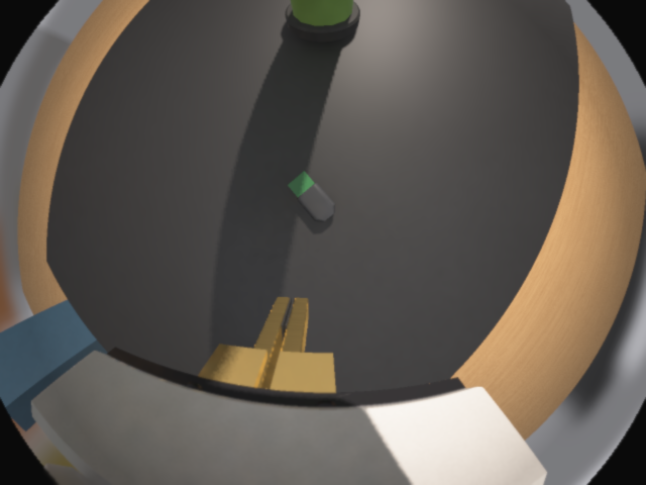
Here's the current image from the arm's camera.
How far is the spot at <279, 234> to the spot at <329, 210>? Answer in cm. 5.8 centimetres.
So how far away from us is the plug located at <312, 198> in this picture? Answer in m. 0.205 metres.
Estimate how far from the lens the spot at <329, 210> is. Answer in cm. 20.7 centimetres.
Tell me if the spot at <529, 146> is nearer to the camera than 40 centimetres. Yes.
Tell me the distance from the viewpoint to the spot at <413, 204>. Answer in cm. 21.4 centimetres.
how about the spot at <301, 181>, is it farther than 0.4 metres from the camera No.
